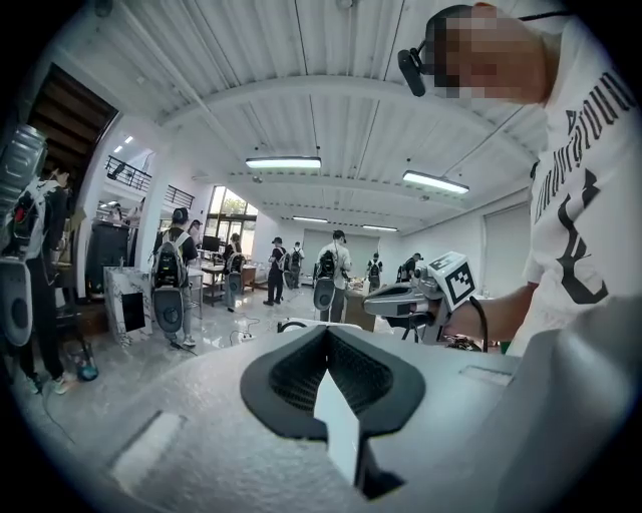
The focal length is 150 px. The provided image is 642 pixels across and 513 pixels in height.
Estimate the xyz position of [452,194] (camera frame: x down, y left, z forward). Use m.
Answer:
(-1.329, -2.908, 2.650)

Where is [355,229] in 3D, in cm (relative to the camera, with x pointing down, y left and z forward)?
(-75.9, -102.5, 466.2)

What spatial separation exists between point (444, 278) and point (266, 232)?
5029mm

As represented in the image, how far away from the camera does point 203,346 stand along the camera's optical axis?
1.403 meters

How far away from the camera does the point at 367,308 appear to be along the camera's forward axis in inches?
9.18

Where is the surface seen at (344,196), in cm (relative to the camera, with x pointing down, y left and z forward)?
(-148.6, -56.0, 376.4)

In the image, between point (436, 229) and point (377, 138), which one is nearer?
point (377, 138)

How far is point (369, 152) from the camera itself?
6.651 feet

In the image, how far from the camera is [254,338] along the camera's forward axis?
6.248 feet

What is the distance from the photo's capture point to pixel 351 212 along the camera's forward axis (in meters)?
4.553

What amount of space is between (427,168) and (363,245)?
284.9cm

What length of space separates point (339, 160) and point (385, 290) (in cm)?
266.1

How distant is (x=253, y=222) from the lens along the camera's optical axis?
15.286ft

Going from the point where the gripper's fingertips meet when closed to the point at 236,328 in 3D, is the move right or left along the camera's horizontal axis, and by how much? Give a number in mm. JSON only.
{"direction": "left", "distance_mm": 1379}

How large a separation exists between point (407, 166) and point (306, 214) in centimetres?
316.7

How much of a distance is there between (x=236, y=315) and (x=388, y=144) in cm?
381.7

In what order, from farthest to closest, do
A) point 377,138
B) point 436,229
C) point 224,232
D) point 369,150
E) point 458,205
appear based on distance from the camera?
point 224,232
point 436,229
point 458,205
point 369,150
point 377,138

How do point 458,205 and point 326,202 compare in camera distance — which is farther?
point 326,202

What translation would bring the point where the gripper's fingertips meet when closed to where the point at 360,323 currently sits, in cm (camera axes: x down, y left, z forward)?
(101.2, -57.0, 206.1)

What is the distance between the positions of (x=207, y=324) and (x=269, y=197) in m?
3.579

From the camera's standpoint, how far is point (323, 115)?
1.452 metres

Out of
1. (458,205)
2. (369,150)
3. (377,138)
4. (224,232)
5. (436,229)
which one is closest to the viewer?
(377,138)

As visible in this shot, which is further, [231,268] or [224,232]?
[224,232]

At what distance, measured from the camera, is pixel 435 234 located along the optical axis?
4030 mm

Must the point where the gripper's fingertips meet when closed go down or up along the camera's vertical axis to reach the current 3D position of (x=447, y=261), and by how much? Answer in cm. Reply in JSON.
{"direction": "up", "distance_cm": 4.1}

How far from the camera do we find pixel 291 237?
469.4cm

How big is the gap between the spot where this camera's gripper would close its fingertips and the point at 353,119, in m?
2.194
